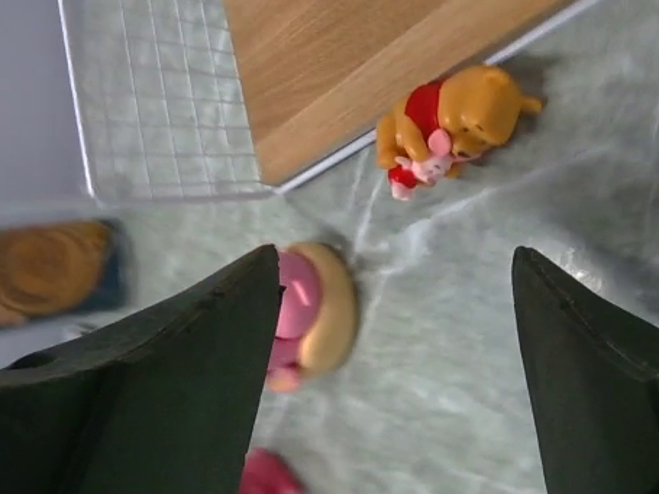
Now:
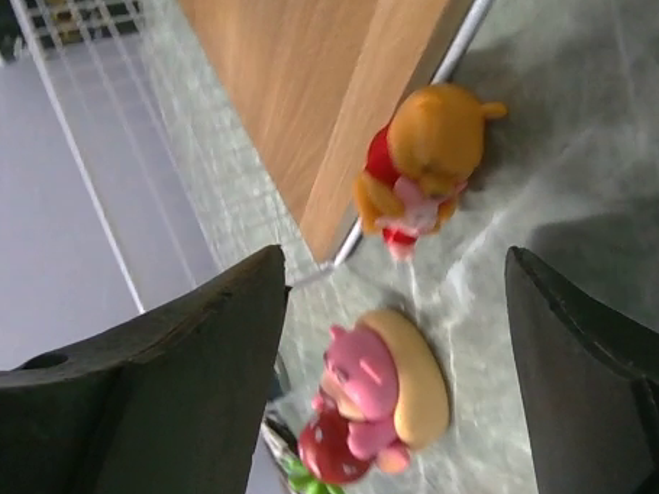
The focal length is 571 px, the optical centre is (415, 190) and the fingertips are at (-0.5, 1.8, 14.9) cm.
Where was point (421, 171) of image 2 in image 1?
[459, 131]
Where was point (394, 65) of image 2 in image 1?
[460, 38]
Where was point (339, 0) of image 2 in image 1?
out of view
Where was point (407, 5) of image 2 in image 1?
out of view
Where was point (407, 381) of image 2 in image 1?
[327, 313]
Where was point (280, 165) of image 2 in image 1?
[263, 81]
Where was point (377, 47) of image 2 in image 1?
[450, 17]
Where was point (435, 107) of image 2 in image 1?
[497, 84]
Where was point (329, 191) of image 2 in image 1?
[319, 121]
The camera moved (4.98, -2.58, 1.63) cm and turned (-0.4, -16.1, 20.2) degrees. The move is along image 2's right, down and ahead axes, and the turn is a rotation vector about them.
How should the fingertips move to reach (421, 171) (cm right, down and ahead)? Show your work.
Same point in image 1: (459, 131)
Lens distortion: small
Without the rotation = (459, 131) rotated by (0.4, 16.1, -20.2) degrees = (599, 82)
Shift in x = 599 - 421 = 178 px
Pixels from centre = 599 - 415 = 184 px
Depth = (focal length * move right - pixels from centre * move ahead) / shift = (571 * 4.98 - 184 * 1.63) / 178 = (2843.58 - 299.92) / 178 = 2543.66 / 178 = 14.3 cm
Right of the camera = (x - centre x) * depth / focal length = (421 - 415) * 14.3 / 571 = 0.2 cm
Down from the camera = (y - centre y) * depth / focal length = (171 - 190) * 14.3 / 571 = -0.5 cm
From the fingertips = (right, down, depth) - fingertips = (0.2, -0.5, 14.3) - (-0.5, 1.8, 14.9) = (0.7, -2.3, -0.6) cm
Between the fingers? no
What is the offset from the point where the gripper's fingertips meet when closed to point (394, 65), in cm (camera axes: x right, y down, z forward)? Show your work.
Same point in image 1: (460, 38)
Lens distortion: small
Without the rotation = (460, 38) rotated by (0.4, 16.1, -20.2) degrees = (565, -9)
Shift in x = 565 - 394 = 171 px
Pixels from centre = 565 - 415 = 150 px
Depth = (focal length * move right - pixels from centre * move ahead) / shift = (571 * 4.98 - 150 * 1.63) / 171 = (2843.58 - 244.5) / 171 = 2599.08 / 171 = 15.2 cm
Right of the camera = (x - centre x) * depth / focal length = (394 - 415) * 15.2 / 571 = -0.6 cm
Down from the camera = (y - centre y) * depth / focal length = (65 - 190) * 15.2 / 571 = -3.3 cm
From the fingertips = (right, down, depth) - fingertips = (-0.6, -3.3, 15.2) - (-0.5, 1.8, 14.9) = (-0.1, -5.1, 0.3) cm
Between the fingers? no
